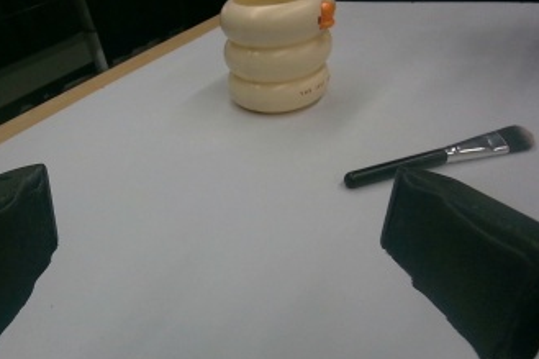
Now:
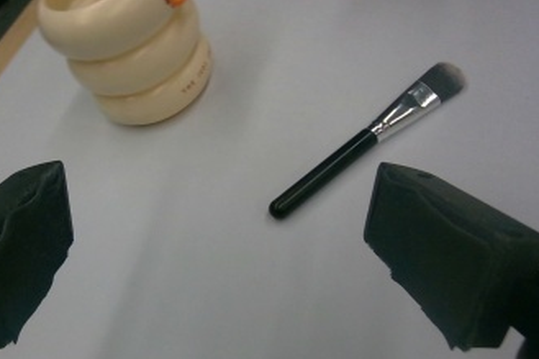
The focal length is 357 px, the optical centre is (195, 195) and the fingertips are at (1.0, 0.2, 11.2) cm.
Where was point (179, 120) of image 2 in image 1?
[287, 117]
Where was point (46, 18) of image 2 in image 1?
[228, 9]
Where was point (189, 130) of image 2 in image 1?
[293, 124]
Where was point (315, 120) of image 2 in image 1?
[399, 139]
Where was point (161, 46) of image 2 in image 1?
[297, 54]
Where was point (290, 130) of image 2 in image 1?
[376, 141]
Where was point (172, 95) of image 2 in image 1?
[291, 94]
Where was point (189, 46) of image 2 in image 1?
[316, 65]
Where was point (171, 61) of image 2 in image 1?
[299, 68]
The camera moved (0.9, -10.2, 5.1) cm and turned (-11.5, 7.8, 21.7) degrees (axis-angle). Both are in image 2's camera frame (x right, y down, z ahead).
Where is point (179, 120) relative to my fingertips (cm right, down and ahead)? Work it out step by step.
Same point in image 1: (287, 117)
Lens distortion: small
Without the rotation = (287, 117) rotated by (11.5, -7.8, -21.7) degrees = (192, 20)
Disparity in y = 20 - 120 = -100 px
Pixels from centre = 20 - 195 = -175 px
Depth = (focal length * move down - pixels from centre * move ahead) / disparity = (357 * (-10.2) - (-175) * 5.1) / (-100) = (-3641.4 - (-892.5)) / (-100) = -2748.9 / (-100) = 27.5 cm
Right of the camera = (x - centre x) * depth / focal length = (179 - 195) * 27.5 / 357 = -1.2 cm
Down from the camera = (y - centre y) * depth / focal length = (120 - 195) * 27.5 / 357 = -5.8 cm
From the fingertips = (right, down, depth) - fingertips = (-1.2, -5.8, 27.5) - (1.0, 0.2, 11.2) = (-2.2, -6.0, 16.3) cm
Would closing now pinch that exact spot? no
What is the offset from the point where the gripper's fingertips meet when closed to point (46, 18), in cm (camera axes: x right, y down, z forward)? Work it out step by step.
Same point in image 1: (228, 9)
Lens distortion: small
Without the rotation = (228, 9) rotated by (11.5, -7.8, -21.7) degrees = (85, -85)
Disparity in y = -85 - 18 = -103 px
Pixels from centre = -85 - 195 = -280 px
Depth = (focal length * move down - pixels from centre * move ahead) / disparity = (357 * (-10.2) - (-280) * 5.1) / (-103) = (-3641.4 - (-1428)) / (-103) = -2213.4 / (-103) = 21.5 cm
Right of the camera = (x - centre x) * depth / focal length = (46 - 195) * 21.5 / 357 = -9.0 cm
Down from the camera = (y - centre y) * depth / focal length = (18 - 195) * 21.5 / 357 = -10.7 cm
From the fingertips = (right, down, depth) - fingertips = (-9.0, -10.7, 21.5) - (1.0, 0.2, 11.2) = (-10.0, -10.9, 10.3) cm
Would closing now pinch that exact spot? no
